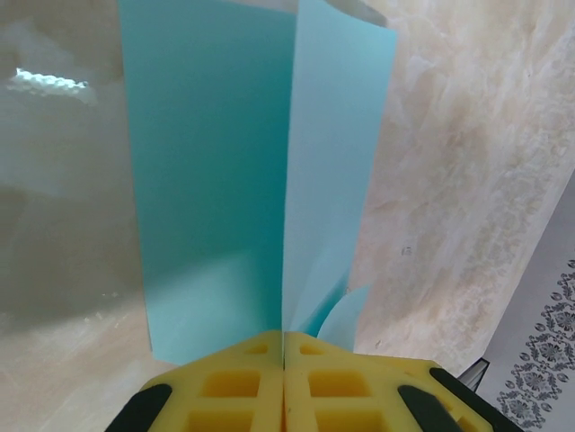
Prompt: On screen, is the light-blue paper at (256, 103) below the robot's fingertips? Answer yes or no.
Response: No.

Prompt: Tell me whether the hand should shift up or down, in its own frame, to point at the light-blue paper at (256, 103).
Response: up

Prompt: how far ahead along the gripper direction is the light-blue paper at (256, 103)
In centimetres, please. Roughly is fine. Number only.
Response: 3

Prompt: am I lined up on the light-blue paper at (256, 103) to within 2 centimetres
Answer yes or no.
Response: No.

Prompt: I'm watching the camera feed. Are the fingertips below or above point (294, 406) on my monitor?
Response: Above.

